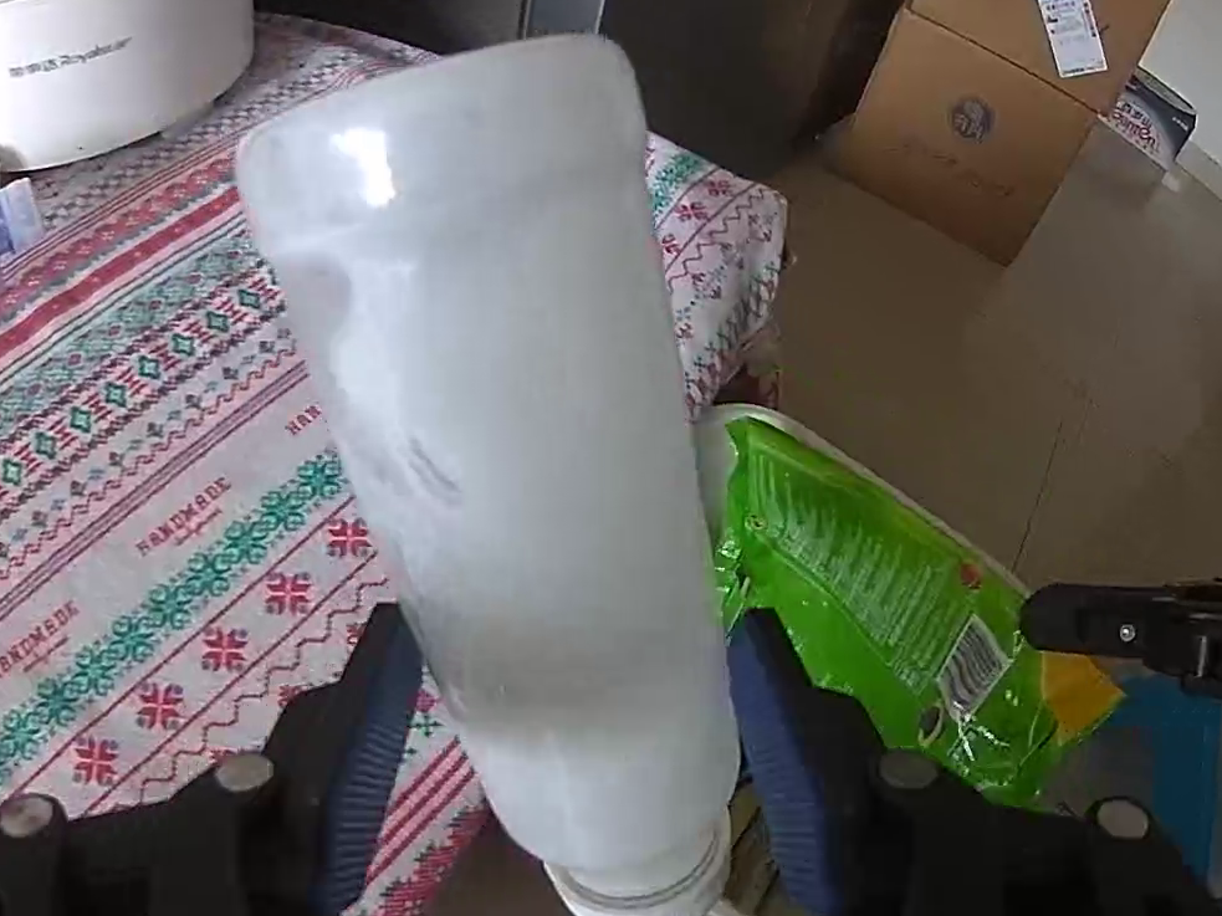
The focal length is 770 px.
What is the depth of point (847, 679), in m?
0.26
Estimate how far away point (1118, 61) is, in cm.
74.9
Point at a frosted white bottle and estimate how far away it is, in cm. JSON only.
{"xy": [480, 423], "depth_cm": 9.1}
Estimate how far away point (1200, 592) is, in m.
0.17
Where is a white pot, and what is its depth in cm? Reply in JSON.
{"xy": [70, 13], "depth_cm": 26.0}
